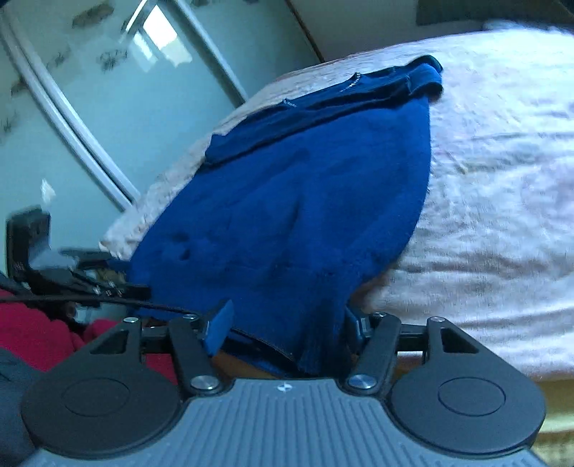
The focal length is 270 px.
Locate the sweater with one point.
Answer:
(305, 200)

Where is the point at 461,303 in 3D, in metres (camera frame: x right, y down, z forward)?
(0.091, 0.032, 0.113)

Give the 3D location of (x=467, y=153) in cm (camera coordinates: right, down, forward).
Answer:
(15.4, -7.2, 17.8)

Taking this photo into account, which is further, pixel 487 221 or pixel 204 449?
pixel 487 221

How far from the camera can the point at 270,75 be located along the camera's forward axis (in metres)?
1.310

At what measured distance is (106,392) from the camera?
45mm

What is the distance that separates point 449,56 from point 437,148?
1.301 feet

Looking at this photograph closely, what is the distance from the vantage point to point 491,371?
0.049m

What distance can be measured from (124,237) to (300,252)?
438mm

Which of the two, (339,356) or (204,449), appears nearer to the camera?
(204,449)

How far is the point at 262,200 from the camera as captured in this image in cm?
27.7

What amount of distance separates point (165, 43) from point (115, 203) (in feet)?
2.499

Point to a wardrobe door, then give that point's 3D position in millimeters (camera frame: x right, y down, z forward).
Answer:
(107, 107), at (-701, -526, 801)

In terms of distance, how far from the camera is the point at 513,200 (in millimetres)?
127

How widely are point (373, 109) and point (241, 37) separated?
50.20 inches

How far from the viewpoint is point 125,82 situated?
82.4 cm

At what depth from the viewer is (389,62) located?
496mm

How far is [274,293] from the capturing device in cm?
18.2

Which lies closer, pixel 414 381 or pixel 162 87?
pixel 414 381
